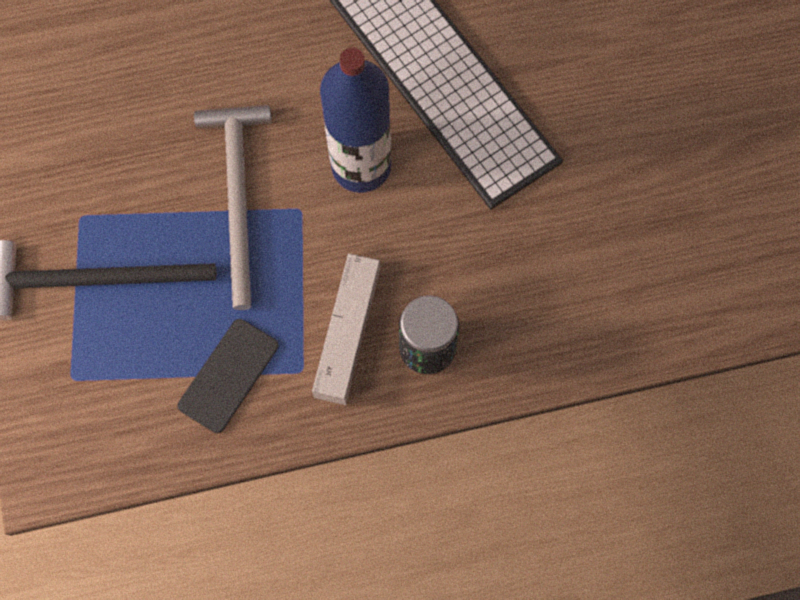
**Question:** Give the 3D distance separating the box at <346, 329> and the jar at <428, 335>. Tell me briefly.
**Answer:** About 14 centimetres apart.

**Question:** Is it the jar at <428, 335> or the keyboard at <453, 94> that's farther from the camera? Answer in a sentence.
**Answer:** The keyboard is farther.

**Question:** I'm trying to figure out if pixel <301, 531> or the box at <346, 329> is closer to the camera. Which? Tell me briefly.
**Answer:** the box at <346, 329>

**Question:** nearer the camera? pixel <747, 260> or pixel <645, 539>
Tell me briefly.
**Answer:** Looks like pixel <747, 260>.

